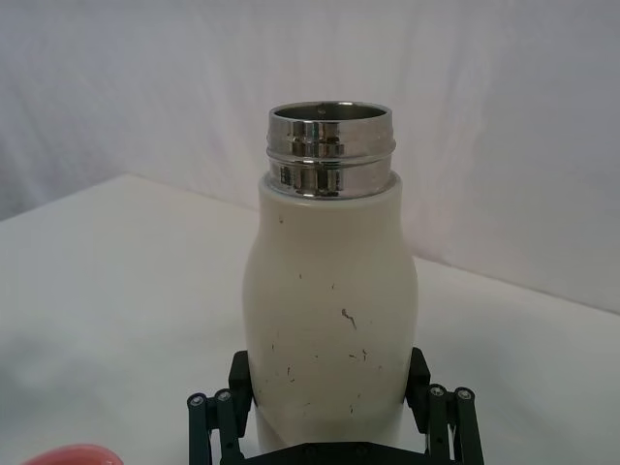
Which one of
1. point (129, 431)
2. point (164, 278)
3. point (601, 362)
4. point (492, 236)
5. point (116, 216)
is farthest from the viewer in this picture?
point (116, 216)

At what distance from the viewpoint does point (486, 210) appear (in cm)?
39.1

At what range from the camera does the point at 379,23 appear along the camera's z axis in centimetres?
35.7

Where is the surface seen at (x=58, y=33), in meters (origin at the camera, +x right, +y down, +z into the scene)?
(-0.410, -0.331, 0.609)

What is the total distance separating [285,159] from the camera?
112mm

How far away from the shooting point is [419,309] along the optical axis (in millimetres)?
391

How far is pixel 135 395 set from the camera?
0.31 metres

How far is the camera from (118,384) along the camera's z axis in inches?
12.49

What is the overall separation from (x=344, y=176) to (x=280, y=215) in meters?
0.02

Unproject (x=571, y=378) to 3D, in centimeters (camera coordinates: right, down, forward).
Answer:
(21.4, 11.6, 31.3)

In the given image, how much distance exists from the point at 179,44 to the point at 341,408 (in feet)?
1.69

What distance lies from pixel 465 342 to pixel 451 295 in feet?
0.22

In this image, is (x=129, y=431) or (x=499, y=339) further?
(x=499, y=339)

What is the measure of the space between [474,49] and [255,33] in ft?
0.79

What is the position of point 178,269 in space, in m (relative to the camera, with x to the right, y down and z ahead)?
(-0.163, 0.038, 0.461)

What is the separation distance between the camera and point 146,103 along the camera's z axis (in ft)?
1.93

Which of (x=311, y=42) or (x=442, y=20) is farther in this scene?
(x=311, y=42)

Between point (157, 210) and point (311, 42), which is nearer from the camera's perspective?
point (311, 42)

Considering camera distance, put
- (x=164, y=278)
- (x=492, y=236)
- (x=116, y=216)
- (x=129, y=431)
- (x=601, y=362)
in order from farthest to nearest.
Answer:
(x=116, y=216) > (x=164, y=278) > (x=492, y=236) > (x=601, y=362) > (x=129, y=431)

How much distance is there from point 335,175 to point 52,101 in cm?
81.7

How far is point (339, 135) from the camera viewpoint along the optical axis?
107 mm

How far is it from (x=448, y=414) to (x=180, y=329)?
0.29m

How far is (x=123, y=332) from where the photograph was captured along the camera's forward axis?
37.1cm
